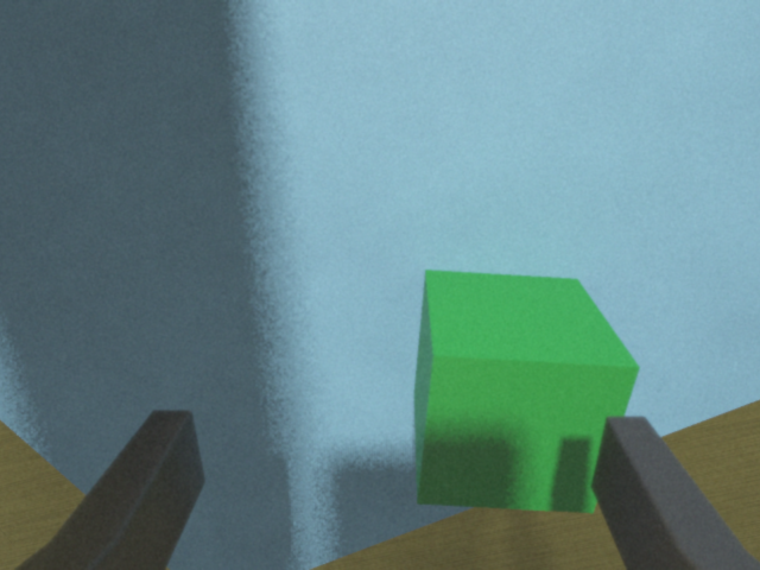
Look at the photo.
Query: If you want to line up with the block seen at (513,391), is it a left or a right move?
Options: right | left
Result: right
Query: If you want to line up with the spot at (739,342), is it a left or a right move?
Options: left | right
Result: right
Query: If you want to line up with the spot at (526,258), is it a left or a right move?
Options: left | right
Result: right
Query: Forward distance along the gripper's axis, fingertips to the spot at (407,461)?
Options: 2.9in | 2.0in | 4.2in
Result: 2.9in
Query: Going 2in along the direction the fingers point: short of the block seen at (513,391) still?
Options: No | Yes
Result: No
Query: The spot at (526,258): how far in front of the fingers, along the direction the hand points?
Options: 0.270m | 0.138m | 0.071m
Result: 0.071m
